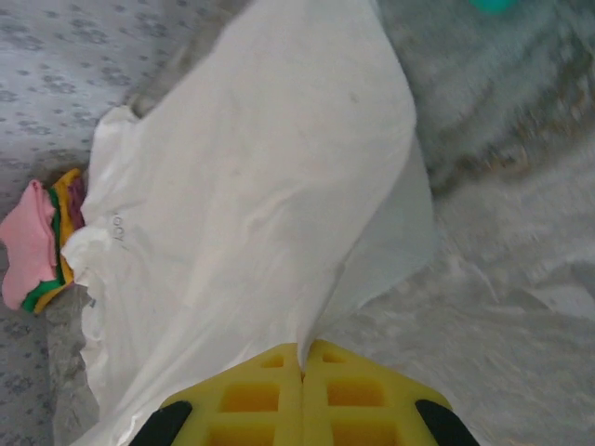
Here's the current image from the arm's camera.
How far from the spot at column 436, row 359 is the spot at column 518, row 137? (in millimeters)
Around 173 millimeters.
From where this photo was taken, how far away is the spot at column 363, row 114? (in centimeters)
Around 33.5 centimeters.
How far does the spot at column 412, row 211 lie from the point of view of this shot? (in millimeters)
Around 293 millimeters.
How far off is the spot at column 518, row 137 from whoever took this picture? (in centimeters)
Around 25.4 centimeters.
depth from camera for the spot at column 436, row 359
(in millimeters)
Around 273 millimeters.
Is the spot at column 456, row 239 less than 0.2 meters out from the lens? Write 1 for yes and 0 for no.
0
